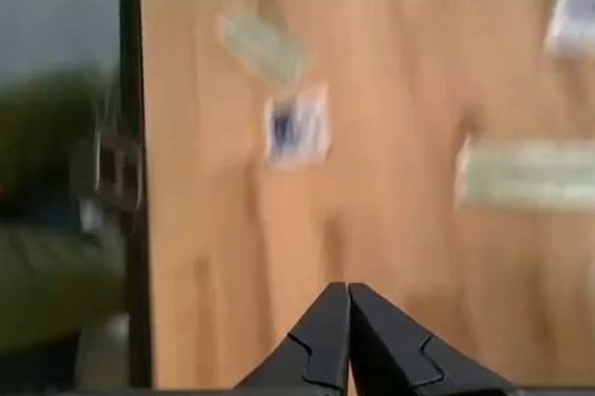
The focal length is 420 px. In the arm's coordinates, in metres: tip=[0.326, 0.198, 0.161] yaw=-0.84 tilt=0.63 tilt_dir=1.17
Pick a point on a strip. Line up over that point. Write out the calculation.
Strip: at (533, 172)
Where the gripper would land: (404, 307)
Offset right in the image ≈ 0.085 m
Offset up in the image ≈ 0.085 m
Image right, in the arm's axes = (cos(yaw), sin(yaw)) = (cos(-0.84), sin(-0.84)) = (0.667, -0.745)
Image up, in the arm's axes = (-sin(yaw), cos(yaw)) = (0.745, 0.667)
Move = offset right · image right + offset up · image up = 0.085 · (0.667, -0.745) + 0.085 · (0.745, 0.667) = (0.120, -0.007) m
Goal = tip + move = (0.326, 0.198) + (0.120, -0.007) = (0.446, 0.191) m
Distance to move = √(0.120² + (-0.007)²) = 0.120 m
Lined up before the move (within 0.02 m)? 0.120 ≥ 0.02, so no
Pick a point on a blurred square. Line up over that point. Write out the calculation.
Blurred square: at (298, 124)
Where the gripper would land: (404, 307)
Offset right in the image ≈ -0.073 m
Offset up in the image ≈ 0.136 m
Image right, in the arm's axes = (cos(yaw), sin(yaw)) = (cos(-0.84), sin(-0.84)) = (0.667, -0.745)
Image up, in the arm's axes = (-sin(yaw), cos(yaw)) = (0.745, 0.667)
Move = offset right · image right + offset up · image up = -0.073 · (0.667, -0.745) + 0.136 · (0.745, 0.667) = (0.053, 0.145) m
Goal = tip + move = (0.326, 0.198) + (0.053, 0.145) = (0.379, 0.343) m
Distance to move = √(0.053² + 0.145²) = 0.154 m
Lined up before the move (within 0.02 m)? 0.154 ≥ 0.02, so no
